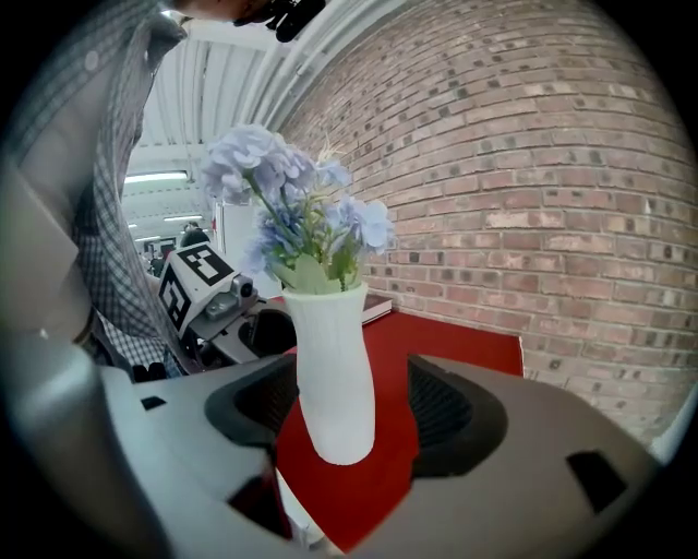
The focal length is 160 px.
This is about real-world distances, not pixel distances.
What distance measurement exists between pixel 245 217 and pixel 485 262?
1.67 m

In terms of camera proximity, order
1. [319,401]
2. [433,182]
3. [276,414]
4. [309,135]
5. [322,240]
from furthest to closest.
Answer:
[309,135] → [433,182] → [319,401] → [322,240] → [276,414]

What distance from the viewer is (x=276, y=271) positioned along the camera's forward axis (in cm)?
11.8

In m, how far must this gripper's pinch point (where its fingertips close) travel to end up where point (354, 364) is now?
0.04

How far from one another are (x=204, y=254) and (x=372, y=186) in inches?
27.82

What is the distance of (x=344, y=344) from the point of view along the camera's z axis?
0.438 feet

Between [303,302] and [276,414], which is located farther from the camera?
[303,302]

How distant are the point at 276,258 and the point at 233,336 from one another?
0.301ft

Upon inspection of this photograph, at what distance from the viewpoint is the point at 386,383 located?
0.31 metres

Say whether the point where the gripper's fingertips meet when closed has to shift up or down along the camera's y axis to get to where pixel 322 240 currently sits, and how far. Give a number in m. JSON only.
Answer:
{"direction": "up", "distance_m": 0.079}

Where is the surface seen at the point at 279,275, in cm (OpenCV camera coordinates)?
(-5.1, -0.2, 11.9)

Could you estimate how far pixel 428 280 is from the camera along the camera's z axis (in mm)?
567

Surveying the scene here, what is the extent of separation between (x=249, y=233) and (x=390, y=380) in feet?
5.07

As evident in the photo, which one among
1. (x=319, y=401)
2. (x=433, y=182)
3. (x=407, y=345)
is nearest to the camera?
(x=319, y=401)

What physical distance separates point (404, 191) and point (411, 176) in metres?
0.06

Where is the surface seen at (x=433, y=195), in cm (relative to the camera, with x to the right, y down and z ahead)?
(29.5, -28.2, 49.5)

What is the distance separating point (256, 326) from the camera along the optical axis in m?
0.18

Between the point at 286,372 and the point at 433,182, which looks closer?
the point at 286,372

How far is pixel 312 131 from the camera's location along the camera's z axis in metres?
0.95

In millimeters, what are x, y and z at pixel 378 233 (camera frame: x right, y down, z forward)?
(25, -36, 129)

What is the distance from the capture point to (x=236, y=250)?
1275mm

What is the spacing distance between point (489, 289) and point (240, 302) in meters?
0.61

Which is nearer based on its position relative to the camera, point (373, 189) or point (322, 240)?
point (322, 240)

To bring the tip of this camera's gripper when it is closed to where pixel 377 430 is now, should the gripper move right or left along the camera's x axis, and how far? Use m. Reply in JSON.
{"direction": "right", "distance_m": 0.056}

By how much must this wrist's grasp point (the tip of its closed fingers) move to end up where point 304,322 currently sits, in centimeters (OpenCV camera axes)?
(-2.7, -1.7, 2.1)

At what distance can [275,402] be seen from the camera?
6.7 cm

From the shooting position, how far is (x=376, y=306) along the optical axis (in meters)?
0.60
